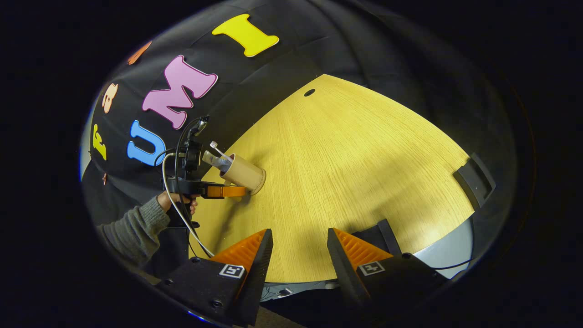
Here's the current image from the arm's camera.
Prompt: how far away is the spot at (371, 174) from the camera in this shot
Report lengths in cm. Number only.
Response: 19.8

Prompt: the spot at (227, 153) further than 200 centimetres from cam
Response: nope

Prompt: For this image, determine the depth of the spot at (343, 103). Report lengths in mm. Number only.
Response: 335

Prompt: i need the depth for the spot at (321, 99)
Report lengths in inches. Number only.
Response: 16.6

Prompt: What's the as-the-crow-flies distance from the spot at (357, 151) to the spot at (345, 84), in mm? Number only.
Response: 308

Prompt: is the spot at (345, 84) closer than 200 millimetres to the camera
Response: nope

